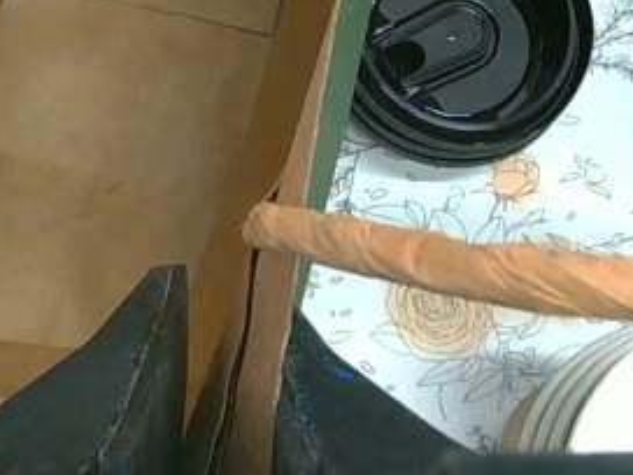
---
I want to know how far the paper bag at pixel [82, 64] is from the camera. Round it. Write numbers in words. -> thirty-one centimetres
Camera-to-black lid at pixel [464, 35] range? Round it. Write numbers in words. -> thirty-three centimetres
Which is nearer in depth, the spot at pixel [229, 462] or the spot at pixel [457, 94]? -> the spot at pixel [229, 462]
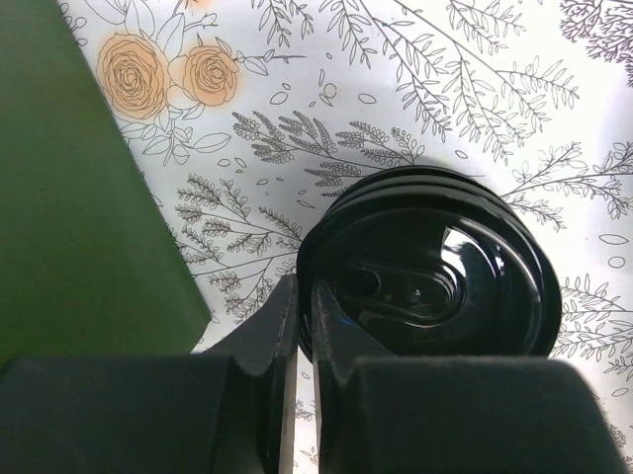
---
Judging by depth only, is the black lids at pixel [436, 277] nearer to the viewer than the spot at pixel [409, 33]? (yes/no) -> yes
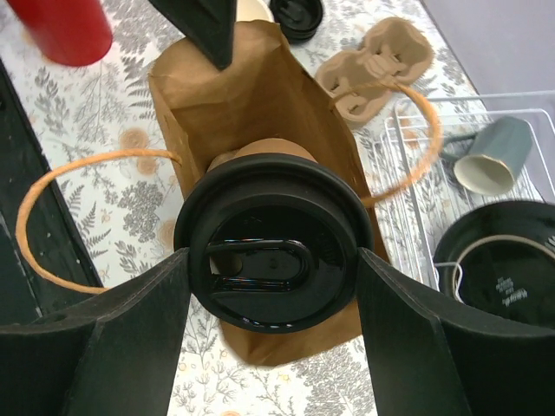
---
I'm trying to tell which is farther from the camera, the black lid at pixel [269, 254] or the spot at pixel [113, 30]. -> the spot at pixel [113, 30]
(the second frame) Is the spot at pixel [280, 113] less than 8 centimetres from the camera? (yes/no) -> no
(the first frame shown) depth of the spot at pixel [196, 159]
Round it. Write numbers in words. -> thirty-one centimetres
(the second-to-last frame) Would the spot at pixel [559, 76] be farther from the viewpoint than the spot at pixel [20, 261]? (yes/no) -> yes
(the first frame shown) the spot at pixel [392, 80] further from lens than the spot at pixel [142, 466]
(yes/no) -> yes
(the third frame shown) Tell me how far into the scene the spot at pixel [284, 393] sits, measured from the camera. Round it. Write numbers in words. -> forty-five centimetres
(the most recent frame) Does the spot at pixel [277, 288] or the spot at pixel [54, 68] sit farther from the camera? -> the spot at pixel [54, 68]
